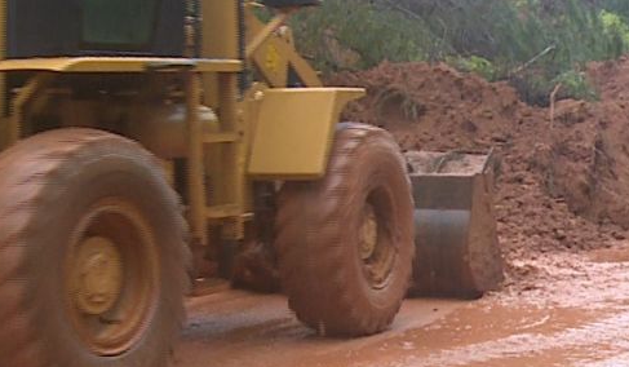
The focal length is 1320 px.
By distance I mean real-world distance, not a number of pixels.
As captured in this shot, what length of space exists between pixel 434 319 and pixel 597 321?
1015mm

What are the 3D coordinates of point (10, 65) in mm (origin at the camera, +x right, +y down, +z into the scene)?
(-1337, -519, 5720)

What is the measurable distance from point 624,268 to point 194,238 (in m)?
5.58

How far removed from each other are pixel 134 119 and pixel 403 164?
89.8 inches

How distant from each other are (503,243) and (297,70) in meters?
4.15

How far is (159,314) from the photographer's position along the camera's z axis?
6.08 m

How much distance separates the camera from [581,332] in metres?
8.11

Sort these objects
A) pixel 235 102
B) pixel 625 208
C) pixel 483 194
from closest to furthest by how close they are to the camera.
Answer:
pixel 235 102 → pixel 483 194 → pixel 625 208

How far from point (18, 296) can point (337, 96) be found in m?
3.11

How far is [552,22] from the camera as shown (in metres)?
20.7

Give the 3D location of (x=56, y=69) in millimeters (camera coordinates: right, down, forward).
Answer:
(-1115, -492, 5617)

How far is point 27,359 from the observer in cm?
532

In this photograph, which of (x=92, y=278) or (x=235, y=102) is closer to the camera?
(x=92, y=278)

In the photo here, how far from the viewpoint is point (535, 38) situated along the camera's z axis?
742 inches

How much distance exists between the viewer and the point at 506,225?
12.8 metres

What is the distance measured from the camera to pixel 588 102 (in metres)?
16.1

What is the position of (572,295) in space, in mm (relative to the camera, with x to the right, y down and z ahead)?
(1847, 795, 9703)

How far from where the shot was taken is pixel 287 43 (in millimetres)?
8515

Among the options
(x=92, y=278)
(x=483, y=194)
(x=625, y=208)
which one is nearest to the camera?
(x=92, y=278)

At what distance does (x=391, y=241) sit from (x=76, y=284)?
2.99 metres

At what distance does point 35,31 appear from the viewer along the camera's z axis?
5.96m

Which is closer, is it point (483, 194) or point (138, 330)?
point (138, 330)

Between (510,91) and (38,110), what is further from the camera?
(510,91)
